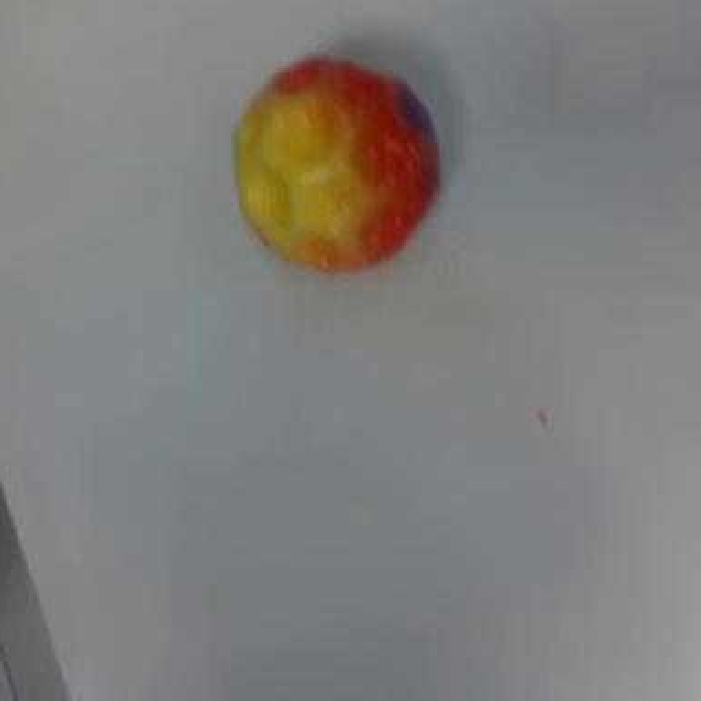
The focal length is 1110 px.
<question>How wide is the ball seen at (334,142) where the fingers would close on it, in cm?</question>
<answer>6.4 cm</answer>
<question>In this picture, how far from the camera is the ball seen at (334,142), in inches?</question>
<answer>12.9 in</answer>
